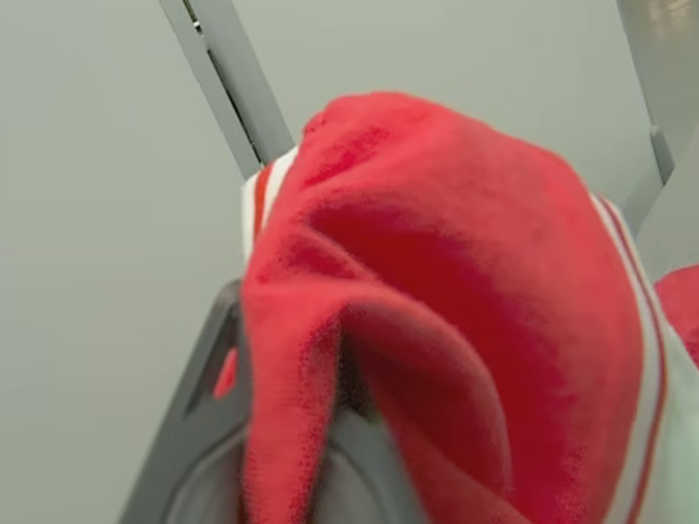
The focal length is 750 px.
1. How far is pixel (x=137, y=214) from where the picture was taken (centimetres)?
62.5 cm
2. How far is pixel (x=175, y=309) from where the picture was taken (centimetres)?
64.9 cm
3. How far is pixel (x=200, y=217) from where the picture was taken (centimetres)?
68.2 cm
4. How far is pixel (x=34, y=158) from where the picture was taken (centimetres)?
55.3 cm
5. How far is pixel (x=563, y=21) from where the picture was taken (centimetres)?
128.3 cm
